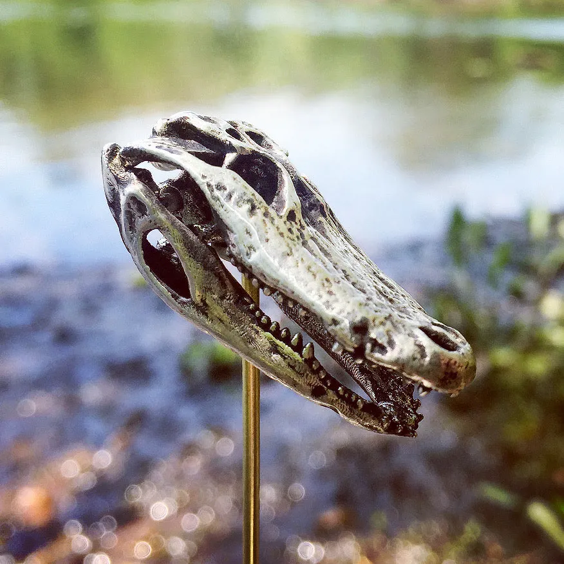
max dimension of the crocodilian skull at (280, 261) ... 0.042 m
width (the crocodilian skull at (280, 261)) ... 0.017 m
